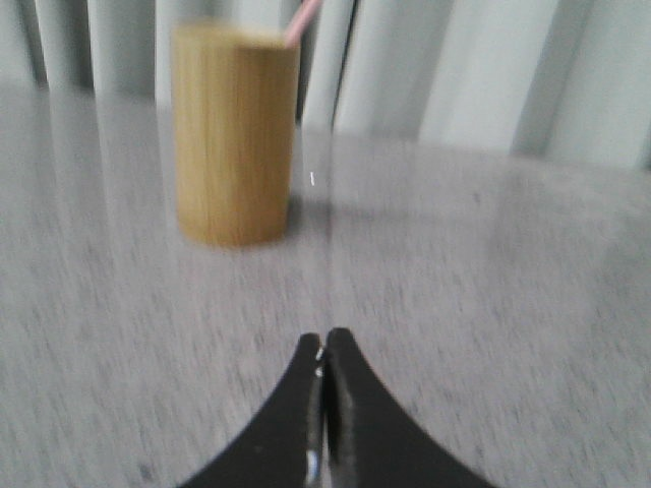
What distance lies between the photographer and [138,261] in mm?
314

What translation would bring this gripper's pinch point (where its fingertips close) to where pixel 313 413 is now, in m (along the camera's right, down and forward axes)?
(-0.004, -0.003, -0.037)

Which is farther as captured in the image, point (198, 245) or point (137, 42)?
point (137, 42)

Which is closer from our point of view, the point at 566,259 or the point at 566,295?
the point at 566,295

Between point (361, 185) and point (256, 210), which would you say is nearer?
point (256, 210)

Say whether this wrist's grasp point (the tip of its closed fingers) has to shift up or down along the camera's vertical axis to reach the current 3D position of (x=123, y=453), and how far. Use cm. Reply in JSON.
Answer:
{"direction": "down", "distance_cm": 5.2}

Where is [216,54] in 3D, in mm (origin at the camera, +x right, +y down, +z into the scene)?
(-60, -100, 283)

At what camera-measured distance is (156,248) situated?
1.086ft

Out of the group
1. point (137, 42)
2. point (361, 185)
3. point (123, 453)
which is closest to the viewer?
point (123, 453)

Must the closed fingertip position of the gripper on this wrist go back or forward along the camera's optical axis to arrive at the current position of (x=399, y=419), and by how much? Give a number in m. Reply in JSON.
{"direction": "back", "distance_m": 0.040}

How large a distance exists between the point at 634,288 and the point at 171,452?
329 millimetres

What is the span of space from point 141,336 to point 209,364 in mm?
40

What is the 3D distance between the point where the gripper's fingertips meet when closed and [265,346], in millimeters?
145

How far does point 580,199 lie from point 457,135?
0.205 m

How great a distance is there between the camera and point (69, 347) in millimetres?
239

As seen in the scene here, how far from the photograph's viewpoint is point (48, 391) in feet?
0.700

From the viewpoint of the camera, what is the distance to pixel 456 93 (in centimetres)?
66.6

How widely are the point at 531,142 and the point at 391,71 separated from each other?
0.690 ft

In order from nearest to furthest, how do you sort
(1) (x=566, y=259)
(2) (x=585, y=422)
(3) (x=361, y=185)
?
1. (2) (x=585, y=422)
2. (1) (x=566, y=259)
3. (3) (x=361, y=185)

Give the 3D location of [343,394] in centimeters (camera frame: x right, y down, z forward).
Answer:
(0.4, 2.7, 8.4)

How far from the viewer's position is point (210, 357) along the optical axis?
244 millimetres

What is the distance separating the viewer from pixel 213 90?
0.292m

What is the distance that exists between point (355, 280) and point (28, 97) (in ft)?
1.754

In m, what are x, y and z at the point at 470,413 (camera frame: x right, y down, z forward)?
(0.068, 0.083, 0.230)

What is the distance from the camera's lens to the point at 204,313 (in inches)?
10.78

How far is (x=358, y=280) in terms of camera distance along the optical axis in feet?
1.066

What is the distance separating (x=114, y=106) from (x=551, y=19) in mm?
540
